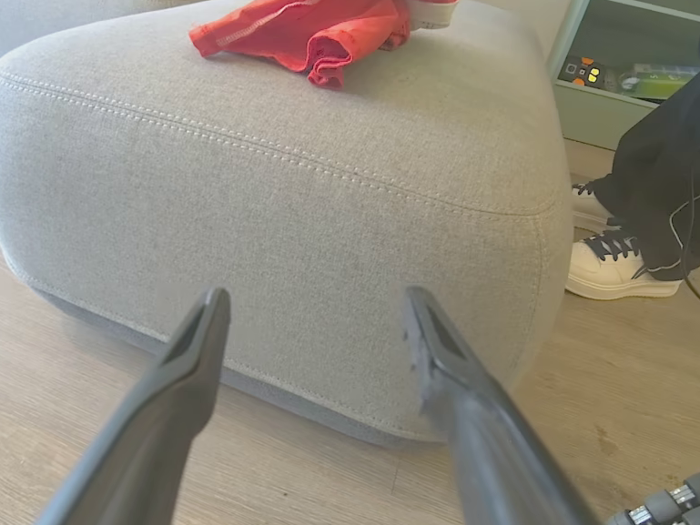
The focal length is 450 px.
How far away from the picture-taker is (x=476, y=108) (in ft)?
1.260

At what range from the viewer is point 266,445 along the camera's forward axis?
0.496m

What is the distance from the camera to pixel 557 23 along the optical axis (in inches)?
57.75

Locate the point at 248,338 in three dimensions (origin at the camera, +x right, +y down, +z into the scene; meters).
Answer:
(-0.092, 0.069, 0.400)

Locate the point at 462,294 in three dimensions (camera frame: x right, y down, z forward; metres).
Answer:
(0.078, 0.022, 0.319)

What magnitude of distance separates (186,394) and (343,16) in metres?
0.415

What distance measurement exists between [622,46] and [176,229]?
1.564 meters

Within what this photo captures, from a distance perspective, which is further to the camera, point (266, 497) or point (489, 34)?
point (489, 34)

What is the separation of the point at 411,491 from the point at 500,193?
343 millimetres

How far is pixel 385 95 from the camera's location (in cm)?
36.7

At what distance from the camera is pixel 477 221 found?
1.015ft

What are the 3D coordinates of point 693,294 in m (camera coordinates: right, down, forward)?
(0.680, 0.063, 0.905)

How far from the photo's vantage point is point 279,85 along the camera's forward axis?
1.167 ft

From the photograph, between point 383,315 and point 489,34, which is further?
point 489,34

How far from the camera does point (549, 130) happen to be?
42.1 centimetres

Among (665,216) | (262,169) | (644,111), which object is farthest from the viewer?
(644,111)

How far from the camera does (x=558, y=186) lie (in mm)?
360

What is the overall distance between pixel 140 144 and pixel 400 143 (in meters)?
0.201

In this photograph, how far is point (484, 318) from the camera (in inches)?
12.90

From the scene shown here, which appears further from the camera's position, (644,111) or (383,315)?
(644,111)

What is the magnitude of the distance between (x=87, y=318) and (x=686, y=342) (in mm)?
922

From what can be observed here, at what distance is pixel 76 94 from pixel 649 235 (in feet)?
2.812

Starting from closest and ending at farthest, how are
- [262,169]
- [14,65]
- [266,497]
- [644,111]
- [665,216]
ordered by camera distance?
1. [262,169]
2. [14,65]
3. [266,497]
4. [665,216]
5. [644,111]
